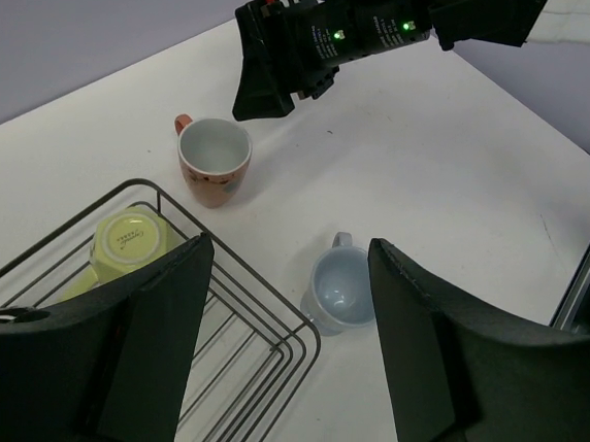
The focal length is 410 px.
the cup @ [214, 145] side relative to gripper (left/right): Left.
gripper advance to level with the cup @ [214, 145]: 28 cm.
